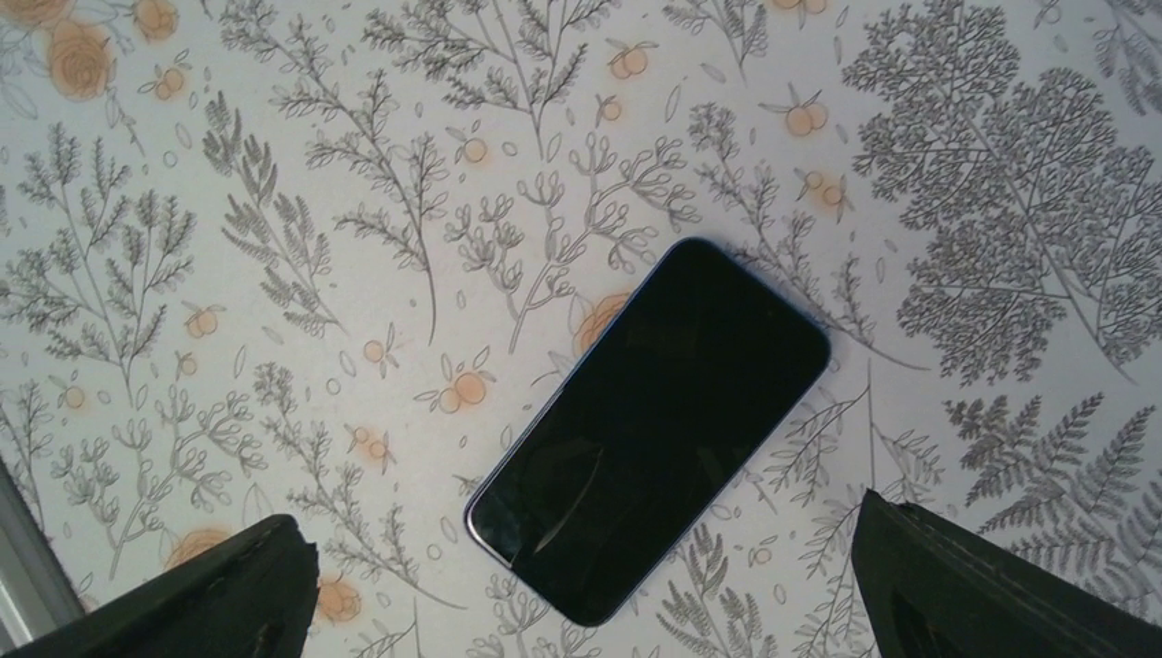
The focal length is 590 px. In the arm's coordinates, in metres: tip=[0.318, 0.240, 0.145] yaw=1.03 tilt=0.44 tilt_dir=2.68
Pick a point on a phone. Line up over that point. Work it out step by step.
Phone: pixel (703, 362)
Spot straight below the gripper: (613, 422)
Error right in the image ≈ 0.033 m
Error up in the image ≈ 0.022 m
Image right, in the arm's axes = (cos(yaw), sin(yaw)) = (cos(1.03), sin(1.03)) = (0.515, 0.857)
Image up, in the arm's axes = (-sin(yaw), cos(yaw)) = (-0.857, 0.515)
Move = error right × image right + error up × image up = 0.033 × (0.515, 0.857) + 0.022 × (-0.857, 0.515) = (-0.002, 0.040) m
Goal = tip + move = (0.318, 0.240) + (-0.002, 0.040) = (0.316, 0.280) m
Distance to move = √((-0.002)² + 0.040²) = 0.040 m
Lined up before moving (within 0.02 m)? 0.040 ≥ 0.02, so no
